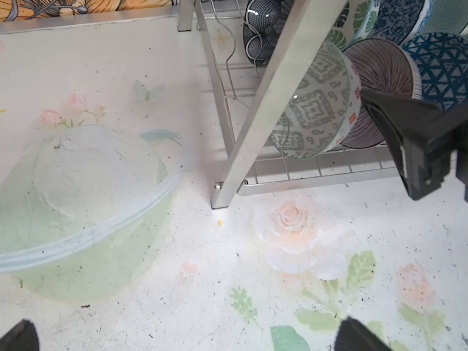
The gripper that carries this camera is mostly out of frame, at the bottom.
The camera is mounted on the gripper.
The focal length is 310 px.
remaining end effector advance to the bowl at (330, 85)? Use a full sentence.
The forward distance from the fingertips along the tool axis to the bowl at (330, 85) is 240mm.
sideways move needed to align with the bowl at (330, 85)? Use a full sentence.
The side-to-side move that centers the gripper on the bowl at (330, 85) is 142mm right.
